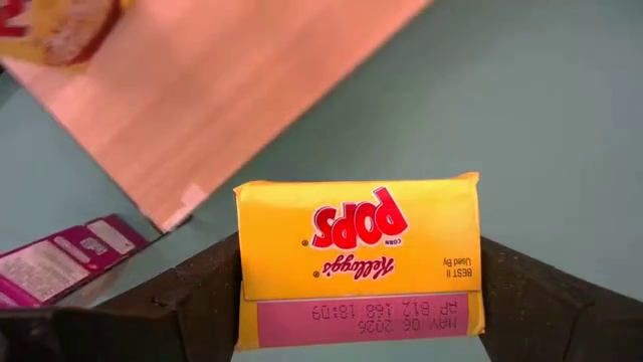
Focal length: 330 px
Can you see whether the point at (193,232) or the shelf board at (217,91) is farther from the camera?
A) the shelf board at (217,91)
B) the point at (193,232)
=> B) the point at (193,232)
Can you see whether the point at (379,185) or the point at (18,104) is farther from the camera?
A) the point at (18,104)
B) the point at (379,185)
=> A) the point at (18,104)
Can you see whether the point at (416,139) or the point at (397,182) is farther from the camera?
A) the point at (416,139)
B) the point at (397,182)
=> A) the point at (416,139)
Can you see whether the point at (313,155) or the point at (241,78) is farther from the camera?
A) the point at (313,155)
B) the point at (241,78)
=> A) the point at (313,155)
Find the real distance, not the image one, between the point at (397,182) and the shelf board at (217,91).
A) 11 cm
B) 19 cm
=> B) 19 cm
